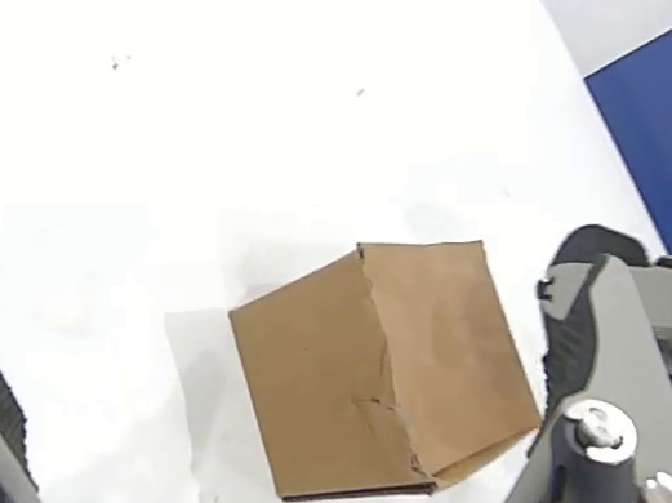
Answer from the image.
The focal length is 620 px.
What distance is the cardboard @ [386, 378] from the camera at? 21.1 cm.
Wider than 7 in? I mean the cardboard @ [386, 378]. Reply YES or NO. NO.
